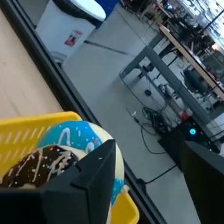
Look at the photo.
Q1. Say how far the tool tip is from the chocolate donut at [37, 165].
A1. 65 mm

